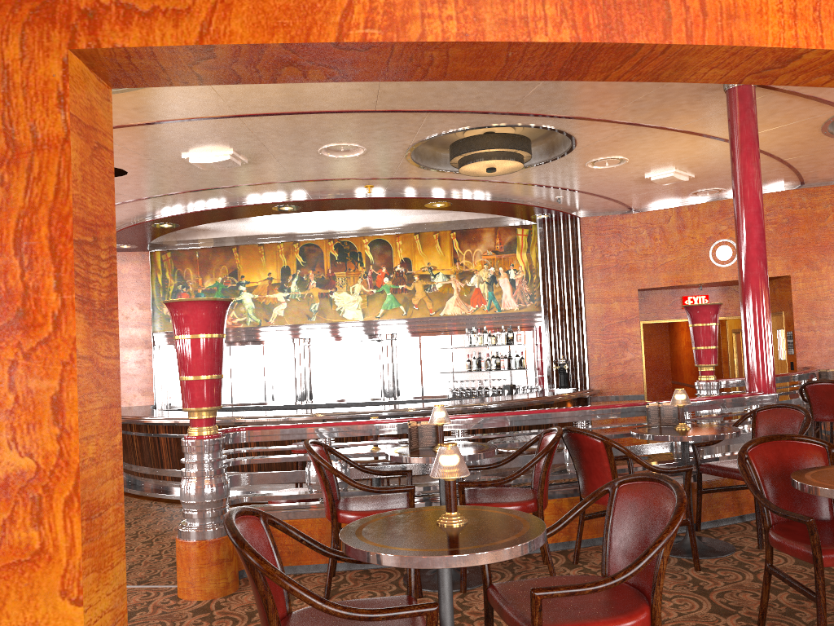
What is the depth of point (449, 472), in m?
2.250
